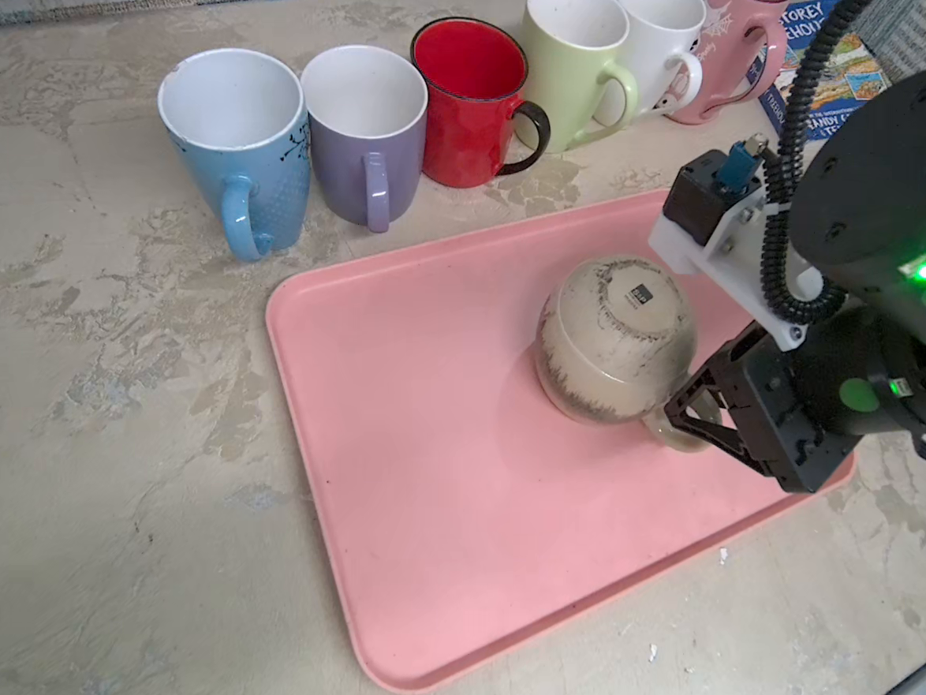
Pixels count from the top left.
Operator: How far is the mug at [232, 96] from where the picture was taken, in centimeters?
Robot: Around 34.8 centimeters.
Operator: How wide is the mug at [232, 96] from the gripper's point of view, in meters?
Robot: Around 0.075 meters.
